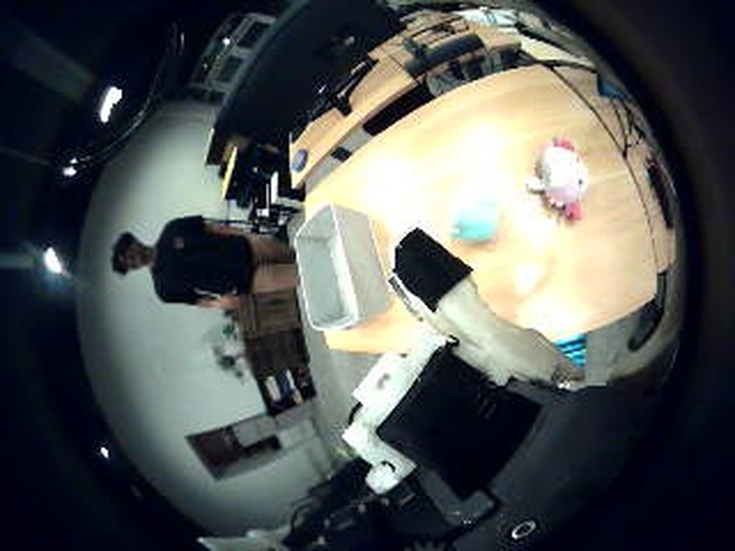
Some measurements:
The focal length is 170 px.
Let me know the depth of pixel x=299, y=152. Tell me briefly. From the lens, pixel x=299, y=152 is about 72.3 cm away.
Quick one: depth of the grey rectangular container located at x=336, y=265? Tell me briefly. The grey rectangular container located at x=336, y=265 is at a depth of 68.2 cm.
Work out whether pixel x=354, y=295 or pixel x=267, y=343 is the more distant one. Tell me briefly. For pixel x=354, y=295 versus pixel x=267, y=343, the deeper object is pixel x=267, y=343.
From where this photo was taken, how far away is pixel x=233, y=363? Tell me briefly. Relative to the camera, pixel x=233, y=363 sits at a depth of 173.6 cm.
